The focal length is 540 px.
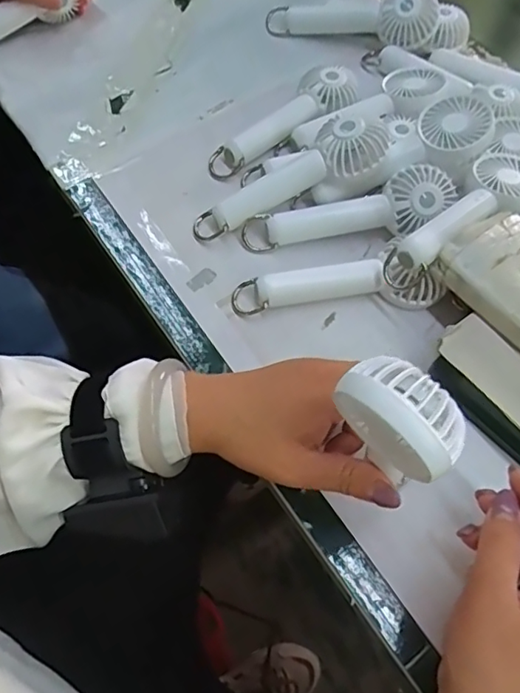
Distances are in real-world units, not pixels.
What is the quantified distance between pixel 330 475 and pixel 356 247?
0.210 m

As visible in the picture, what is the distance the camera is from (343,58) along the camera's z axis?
55.0 centimetres

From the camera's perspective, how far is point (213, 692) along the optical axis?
0.471m

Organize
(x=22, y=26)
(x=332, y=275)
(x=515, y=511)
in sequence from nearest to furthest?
1. (x=515, y=511)
2. (x=332, y=275)
3. (x=22, y=26)

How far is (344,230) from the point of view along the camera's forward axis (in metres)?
0.429

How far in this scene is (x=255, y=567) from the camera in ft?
3.244

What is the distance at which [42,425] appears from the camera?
0.303 meters

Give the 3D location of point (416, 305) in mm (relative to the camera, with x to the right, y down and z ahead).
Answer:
(117, -31, 402)

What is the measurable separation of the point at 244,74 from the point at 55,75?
0.597ft

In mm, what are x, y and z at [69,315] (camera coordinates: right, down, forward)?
(-262, -42, 737)

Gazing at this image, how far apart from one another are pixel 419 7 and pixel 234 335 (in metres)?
0.371

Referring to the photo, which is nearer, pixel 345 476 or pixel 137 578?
pixel 345 476

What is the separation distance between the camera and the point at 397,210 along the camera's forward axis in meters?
0.414

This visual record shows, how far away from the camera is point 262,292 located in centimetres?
39.5

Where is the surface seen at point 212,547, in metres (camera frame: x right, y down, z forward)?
(-0.089, 0.373, 0.999)

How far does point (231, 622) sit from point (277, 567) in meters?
0.125

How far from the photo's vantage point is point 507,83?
499 millimetres

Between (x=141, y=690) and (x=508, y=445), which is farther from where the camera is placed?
(x=141, y=690)

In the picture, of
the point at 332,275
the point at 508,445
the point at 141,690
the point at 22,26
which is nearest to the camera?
the point at 508,445

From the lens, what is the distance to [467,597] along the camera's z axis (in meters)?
0.265

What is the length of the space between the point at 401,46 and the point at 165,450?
1.508ft

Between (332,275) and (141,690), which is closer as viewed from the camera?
(332,275)

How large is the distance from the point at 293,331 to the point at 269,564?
717 millimetres
